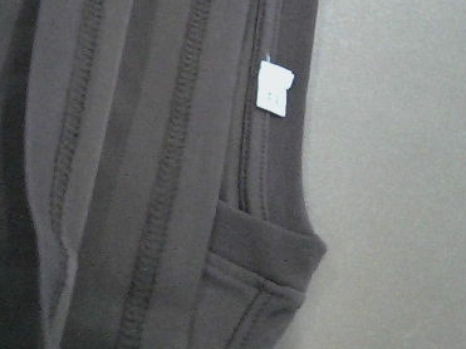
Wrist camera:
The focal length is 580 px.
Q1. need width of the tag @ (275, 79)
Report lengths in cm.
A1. 1.2 centimeters.

